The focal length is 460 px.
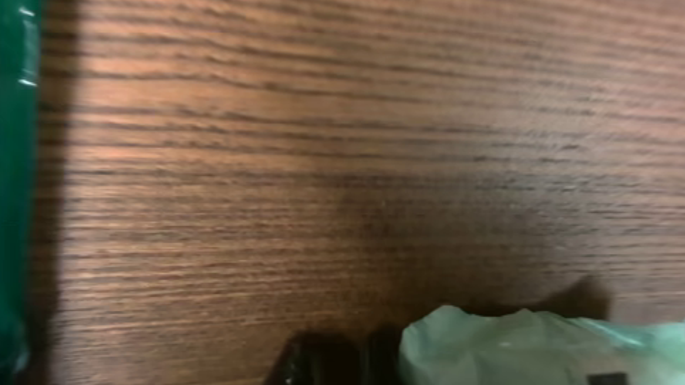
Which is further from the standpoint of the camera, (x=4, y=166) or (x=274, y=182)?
(x=274, y=182)

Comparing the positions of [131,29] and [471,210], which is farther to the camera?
[471,210]

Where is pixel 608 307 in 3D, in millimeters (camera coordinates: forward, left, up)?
(124, -72, -31)

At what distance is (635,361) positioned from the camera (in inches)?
3.87

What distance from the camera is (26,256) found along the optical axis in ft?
0.246

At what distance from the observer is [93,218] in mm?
83

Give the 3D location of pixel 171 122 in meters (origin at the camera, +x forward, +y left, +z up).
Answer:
(0.083, 0.031, 0.013)

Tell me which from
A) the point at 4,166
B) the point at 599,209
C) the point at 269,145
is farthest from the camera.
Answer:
the point at 599,209

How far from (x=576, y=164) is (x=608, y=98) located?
0.017 metres

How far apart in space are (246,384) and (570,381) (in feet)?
0.219

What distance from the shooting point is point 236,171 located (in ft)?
0.291

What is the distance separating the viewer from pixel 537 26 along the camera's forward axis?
10.1 cm

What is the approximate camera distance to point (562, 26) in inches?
4.04

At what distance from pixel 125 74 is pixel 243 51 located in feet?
0.069

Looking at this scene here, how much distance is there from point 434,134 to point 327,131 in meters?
0.023

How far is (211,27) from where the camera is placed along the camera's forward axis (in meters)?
0.082

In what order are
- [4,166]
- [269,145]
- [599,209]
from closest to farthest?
[4,166]
[269,145]
[599,209]

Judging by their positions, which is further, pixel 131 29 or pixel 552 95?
pixel 552 95

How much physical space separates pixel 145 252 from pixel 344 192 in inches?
1.59

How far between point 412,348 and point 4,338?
7.3 centimetres

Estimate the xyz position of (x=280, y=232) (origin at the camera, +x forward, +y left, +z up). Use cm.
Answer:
(9.4, 1.3, -0.8)

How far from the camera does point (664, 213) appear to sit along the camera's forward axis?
4.83 inches

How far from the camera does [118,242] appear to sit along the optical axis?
8.5cm
